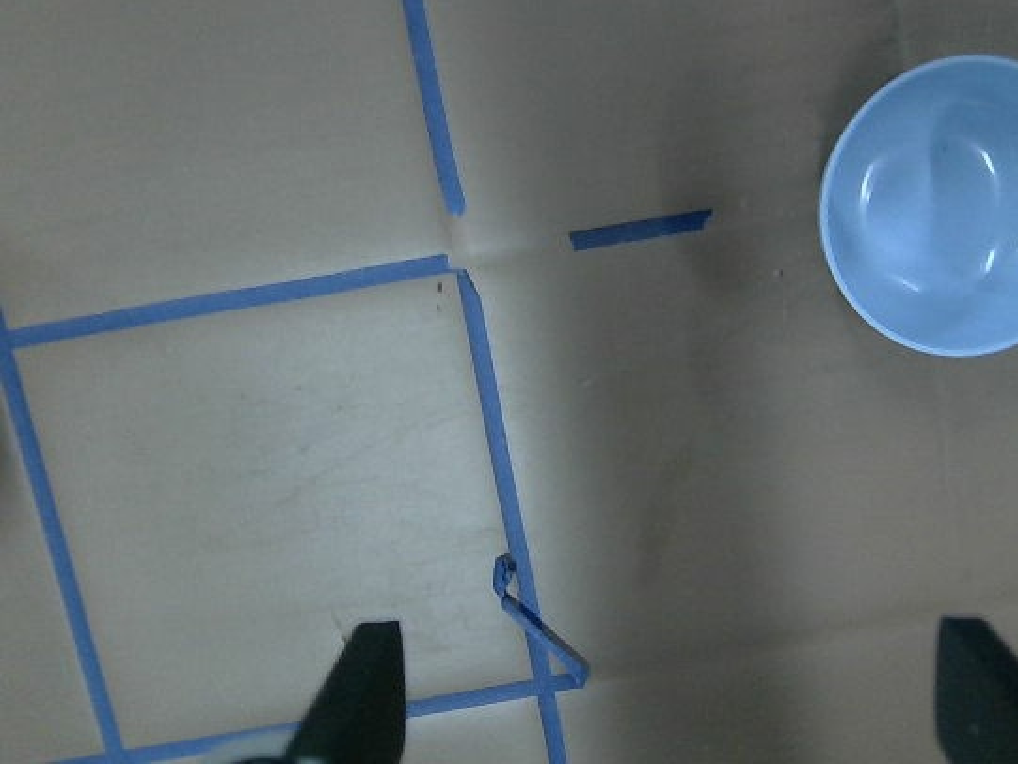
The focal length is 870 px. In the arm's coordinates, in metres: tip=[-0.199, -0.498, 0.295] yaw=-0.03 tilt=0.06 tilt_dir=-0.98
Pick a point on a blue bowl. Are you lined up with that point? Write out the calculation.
Blue bowl: pixel (968, 179)
Going straight down, the gripper lands at: (612, 339)
Error right in the image ≈ 0.180 m
Error up in the image ≈ 0.081 m
Image right, in the arm's axes = (cos(yaw), sin(yaw)) = (cos(-0.03), sin(-0.03)) = (1.000, -0.030)
Image up, in the arm's axes = (-sin(yaw), cos(yaw)) = (0.030, 1.000)
Move = error right × image right + error up × image up = 0.180 × (1.000, -0.030) + 0.081 × (0.030, 1.000) = (0.182, 0.076) m
Target = tip + move = (-0.199, -0.498) + (0.182, 0.076) = (-0.017, -0.422) m
Length of the move = √(0.182² + 0.076²) = 0.197 m
Lined up (within 0.02 m)? 0.197 ≥ 0.02, so no
